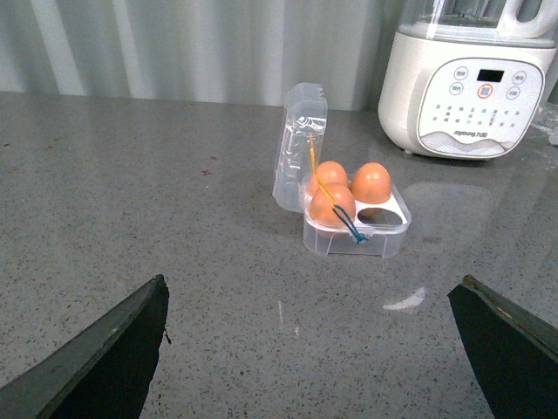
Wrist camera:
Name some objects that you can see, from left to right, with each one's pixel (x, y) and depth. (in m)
- brown egg: [321, 209], 0.314 m
- brown egg: [329, 171], 0.346 m
- brown egg: [370, 184], 0.341 m
- clear plastic egg carton: [384, 232], 0.312 m
- white blender: [464, 78], 0.451 m
- clear plastic bag: [545, 119], 0.661 m

